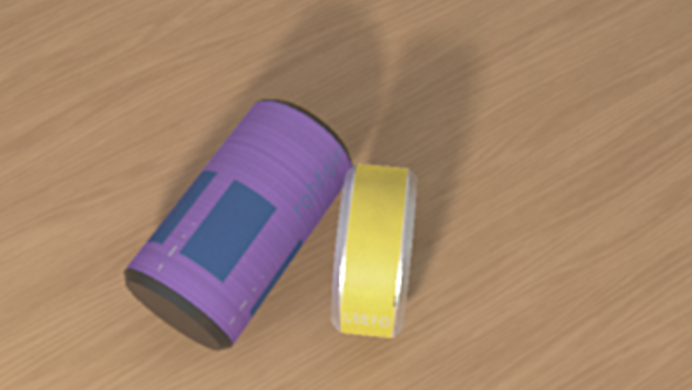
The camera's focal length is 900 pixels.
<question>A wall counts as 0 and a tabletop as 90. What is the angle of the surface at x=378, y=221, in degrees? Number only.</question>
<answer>85</answer>
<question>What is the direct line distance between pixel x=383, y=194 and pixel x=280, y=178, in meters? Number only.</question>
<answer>0.06</answer>
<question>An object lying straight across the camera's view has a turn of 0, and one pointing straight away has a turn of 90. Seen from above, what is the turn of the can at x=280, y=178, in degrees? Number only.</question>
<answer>58</answer>
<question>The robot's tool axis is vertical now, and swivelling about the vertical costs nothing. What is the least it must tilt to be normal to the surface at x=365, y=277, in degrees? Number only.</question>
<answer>41</answer>
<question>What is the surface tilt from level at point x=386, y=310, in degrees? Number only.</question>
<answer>64</answer>
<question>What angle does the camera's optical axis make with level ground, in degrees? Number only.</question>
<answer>64</answer>
